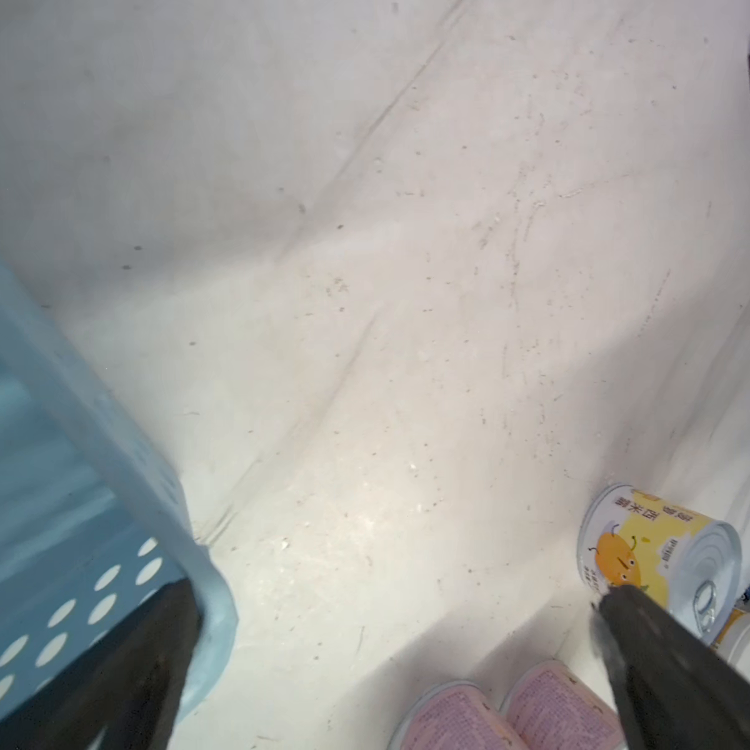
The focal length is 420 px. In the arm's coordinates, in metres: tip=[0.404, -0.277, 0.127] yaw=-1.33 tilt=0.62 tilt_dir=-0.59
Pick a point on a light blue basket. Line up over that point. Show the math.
Light blue basket: at (3, 524)
Going straight down, the gripper lands at: (294, 478)
Error right in the image ≈ -0.098 m
Error up in the image ≈ -0.001 m
Image right, in the arm's axes = (cos(yaw), sin(yaw)) = (cos(-1.33), sin(-1.33)) = (0.238, -0.971)
Image up, in the arm's axes = (-sin(yaw), cos(yaw)) = (0.971, 0.238)
Move = error right × image right + error up × image up = -0.098 × (0.238, -0.971) + (-0.001) × (0.971, 0.238) = (-0.024, 0.095) m
New position = tip + move = (0.404, -0.277) + (-0.024, 0.095) = (0.380, -0.182) m
Length of the move = √((-0.024)² + 0.095²) = 0.098 m
Lined up before the move (within 0.02 m)? 0.098 ≥ 0.02, so no
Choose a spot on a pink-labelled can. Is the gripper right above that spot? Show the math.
Pink-labelled can: at (453, 720)
Going straight down, the gripper lands at: (294, 478)
Error right in the image ≈ 0.078 m
Error up in the image ≈ -0.130 m
Image right, in the arm's axes = (cos(yaw), sin(yaw)) = (cos(-1.33), sin(-1.33)) = (0.238, -0.971)
Image up, in the arm's axes = (-sin(yaw), cos(yaw)) = (0.971, 0.238)
Move = error right × image right + error up × image up = 0.078 × (0.238, -0.971) + (-0.130) × (0.971, 0.238) = (-0.108, -0.107) m
New position = tip + move = (0.404, -0.277) + (-0.108, -0.107) = (0.296, -0.384) m
Length of the move = √((-0.108)² + (-0.107)²) = 0.152 m
Lined up (within 0.02 m)? 0.152 ≥ 0.02, so no
